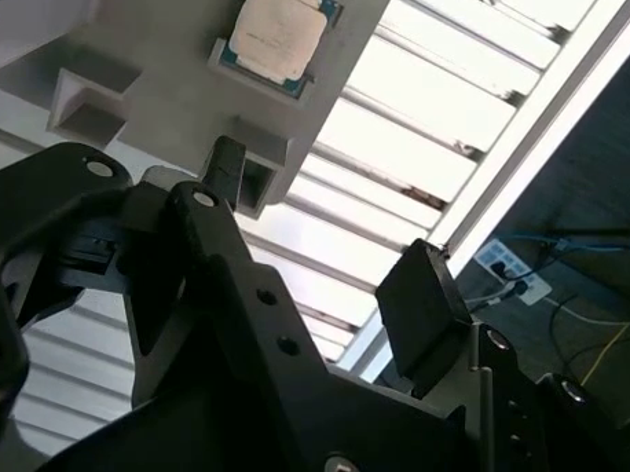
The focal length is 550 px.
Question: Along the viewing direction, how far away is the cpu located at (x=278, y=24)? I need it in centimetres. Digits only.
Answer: 28.0

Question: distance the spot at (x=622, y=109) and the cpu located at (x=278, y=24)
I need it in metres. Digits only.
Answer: 1.117

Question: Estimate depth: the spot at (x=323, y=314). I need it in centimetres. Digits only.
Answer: 41.2

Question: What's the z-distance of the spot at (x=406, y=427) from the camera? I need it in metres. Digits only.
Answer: 0.084

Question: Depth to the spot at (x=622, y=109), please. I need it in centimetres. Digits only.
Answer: 116.6

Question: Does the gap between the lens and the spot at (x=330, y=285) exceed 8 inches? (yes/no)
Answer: yes

